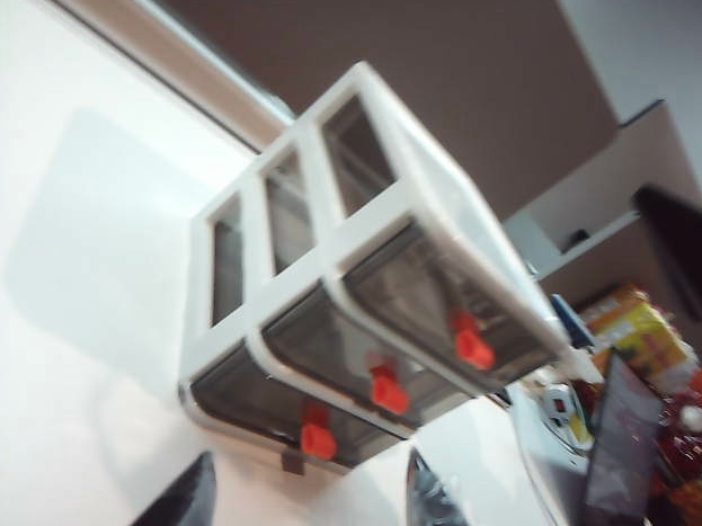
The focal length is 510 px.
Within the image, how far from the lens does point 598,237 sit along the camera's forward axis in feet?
2.978

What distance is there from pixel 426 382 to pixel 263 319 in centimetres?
9.1

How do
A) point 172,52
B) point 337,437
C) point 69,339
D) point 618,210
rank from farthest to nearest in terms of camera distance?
point 618,210, point 172,52, point 337,437, point 69,339

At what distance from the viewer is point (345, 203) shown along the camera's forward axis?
0.830 ft

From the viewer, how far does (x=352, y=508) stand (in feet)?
0.979

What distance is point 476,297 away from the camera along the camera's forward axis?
0.221 metres

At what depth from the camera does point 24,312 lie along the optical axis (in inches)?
8.45

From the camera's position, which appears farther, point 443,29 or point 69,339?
point 443,29

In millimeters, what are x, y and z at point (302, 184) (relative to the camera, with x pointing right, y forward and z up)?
(-28, 294, 45)

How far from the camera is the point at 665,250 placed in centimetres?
25.3

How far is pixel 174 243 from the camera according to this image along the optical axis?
0.324 m

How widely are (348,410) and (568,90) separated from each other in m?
0.560

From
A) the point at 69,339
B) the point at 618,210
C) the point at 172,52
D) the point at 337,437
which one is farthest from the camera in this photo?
the point at 618,210

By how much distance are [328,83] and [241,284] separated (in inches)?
14.68

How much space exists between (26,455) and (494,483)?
403 millimetres

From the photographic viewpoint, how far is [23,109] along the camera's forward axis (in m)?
0.289

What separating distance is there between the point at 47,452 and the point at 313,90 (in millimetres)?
491

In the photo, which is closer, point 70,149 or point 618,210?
point 70,149

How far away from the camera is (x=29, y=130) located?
284 millimetres

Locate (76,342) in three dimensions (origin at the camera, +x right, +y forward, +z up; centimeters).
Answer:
(-11.9, 22.5, -3.5)

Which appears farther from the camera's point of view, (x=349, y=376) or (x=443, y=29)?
(x=443, y=29)

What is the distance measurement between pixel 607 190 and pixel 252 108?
86.9 centimetres

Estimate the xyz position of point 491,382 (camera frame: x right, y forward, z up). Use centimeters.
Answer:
(7.5, 27.0, -6.4)
